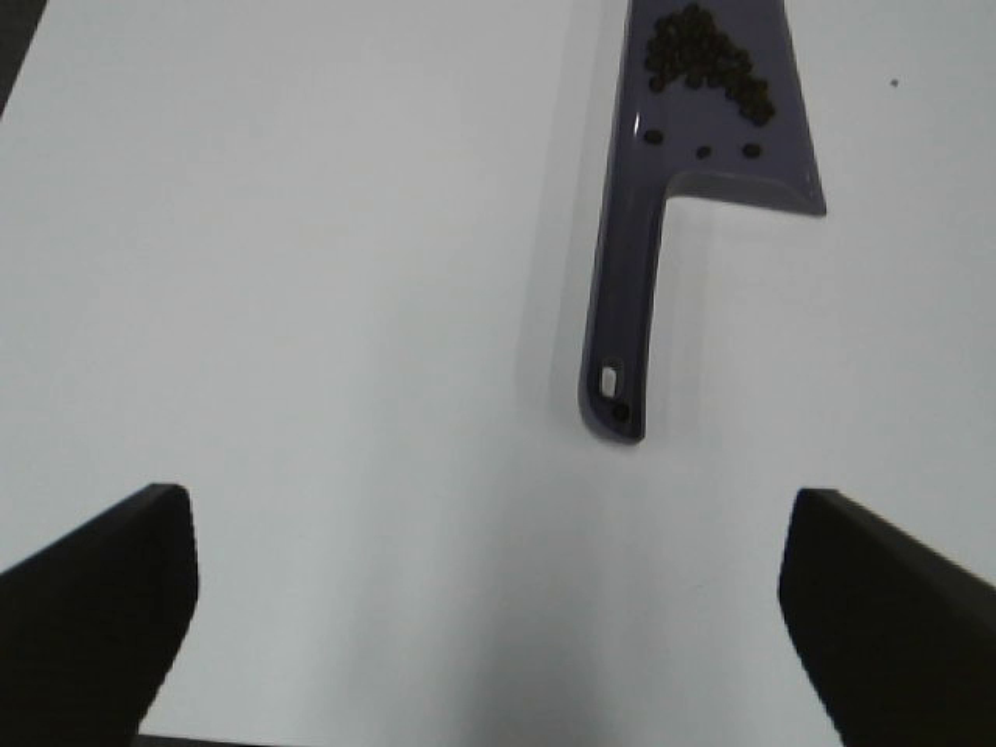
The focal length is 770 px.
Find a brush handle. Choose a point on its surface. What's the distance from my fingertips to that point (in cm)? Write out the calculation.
Where the fingertips would meet: at (494, 542), depth ≈ 12.1 cm
Brush handle: at (620, 312), depth ≈ 36.9 cm
Forward = object depth - fingertip depth = 36.9 - 12.1 = 24.8 cm
Right of the fingertips ≈ 6.0 cm
Down from the fingertips ≈ -4.5 cm
Total distance = sqrt(forward^2 + right^2 + down^2) = sqrt(24.8^2 + 6.0^2 + (-4.5)^2) = 25.9 cm
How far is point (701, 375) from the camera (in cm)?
36.9
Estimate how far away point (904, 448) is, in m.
0.361
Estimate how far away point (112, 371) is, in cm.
35.2
